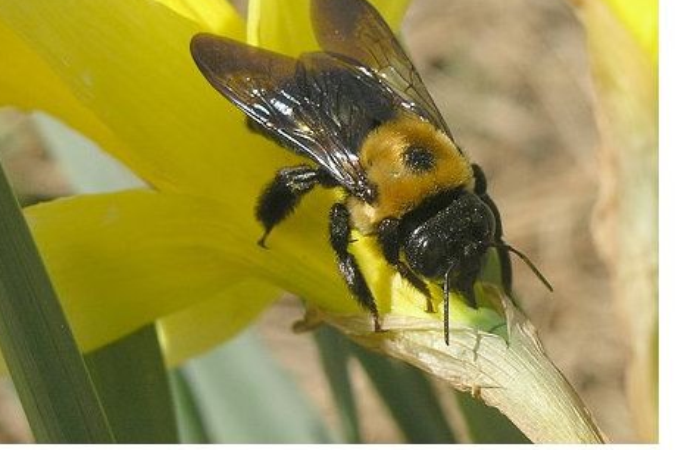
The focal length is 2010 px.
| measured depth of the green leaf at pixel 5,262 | 4 inches |
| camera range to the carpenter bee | 5 inches |
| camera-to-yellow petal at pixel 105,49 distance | 5 inches |
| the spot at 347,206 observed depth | 5 inches |
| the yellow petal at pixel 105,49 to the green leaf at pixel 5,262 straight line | 1 inch |
